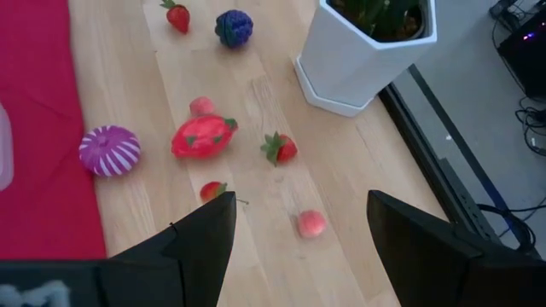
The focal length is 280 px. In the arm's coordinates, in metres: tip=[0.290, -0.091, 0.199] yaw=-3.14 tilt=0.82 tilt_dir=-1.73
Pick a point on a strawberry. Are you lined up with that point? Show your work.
Strawberry: pixel (281, 147)
Where the gripper would land, going straight down: (249, 256)
Gap right in the picture: about 0.029 m
Gap up in the picture: about 0.119 m
Picture right, in the arm's axes = (cos(yaw), sin(yaw)) = (cos(-3.14), sin(-3.14)) = (-1.000, -0.002)
Picture up, in the arm's axes = (-sin(yaw), cos(yaw)) = (0.002, -1.000)
Move = gap right * picture right + gap up * picture up = 0.029 * (-1.000, -0.002) + 0.119 * (0.002, -1.000) = (-0.029, -0.119) m
Target = tip + move = (0.290, -0.091) + (-0.029, -0.119) = (0.261, -0.210) m
Distance to move = sqrt((-0.029)^2 + (-0.119)^2) = 0.122 m
Lined up (within 0.02 m)? 0.122 >= 0.02, so no
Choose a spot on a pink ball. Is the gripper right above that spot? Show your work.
Pink ball: pixel (313, 223)
Where the gripper would land, going straight down: (249, 256)
Gap right in the picture: about 0.067 m
Gap up in the picture: about 0.034 m
Picture right, in the arm's axes = (cos(yaw), sin(yaw)) = (cos(-3.14), sin(-3.14)) = (-1.000, -0.002)
Picture up, in the arm's axes = (-sin(yaw), cos(yaw)) = (0.002, -1.000)
Move = gap right * picture right + gap up * picture up = 0.067 * (-1.000, -0.002) + 0.034 * (0.002, -1.000) = (-0.067, -0.034) m
Target = tip + move = (0.290, -0.091) + (-0.067, -0.034) = (0.223, -0.125) m
Distance to move = sqrt((-0.067)^2 + (-0.034)^2) = 0.075 m
Lined up (within 0.02 m)? 0.075 >= 0.02, so no
